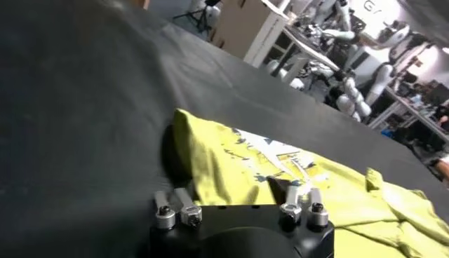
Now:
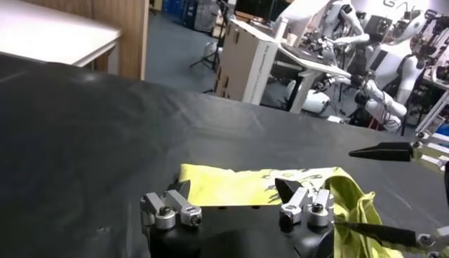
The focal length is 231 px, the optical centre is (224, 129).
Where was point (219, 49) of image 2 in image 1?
[208, 8]
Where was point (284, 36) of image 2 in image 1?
[284, 13]
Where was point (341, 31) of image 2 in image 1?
[330, 23]
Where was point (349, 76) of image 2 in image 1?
[337, 69]
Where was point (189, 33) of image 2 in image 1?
out of view
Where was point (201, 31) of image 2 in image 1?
out of view
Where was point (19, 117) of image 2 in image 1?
out of view
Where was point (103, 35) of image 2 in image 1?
out of view
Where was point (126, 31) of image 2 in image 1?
out of view
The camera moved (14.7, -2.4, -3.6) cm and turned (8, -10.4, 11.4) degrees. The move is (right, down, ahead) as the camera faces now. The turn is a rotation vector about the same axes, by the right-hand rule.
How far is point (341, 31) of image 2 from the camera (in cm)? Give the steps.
Match in image 1: (330, 23)
Lens distortion: small
Without the rotation = (330, 23) rotated by (-8, 10.4, -11.4) degrees = (355, 29)
Shift in x = 355 - 341 = 14 px
Pixels from centre = 355 - 224 = 131 px
Depth = (focal length * move right - pixels from centre * move ahead) / shift = (231 * 14.7 - 131 * (-3.6)) / 14 = (3395.7 - (-471.6)) / 14 = 3867.3 / 14 = 276.2 cm
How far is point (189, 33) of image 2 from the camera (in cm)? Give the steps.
Match in image 1: out of view, so can't triangulate
Estimated depth ~ 534.6 cm
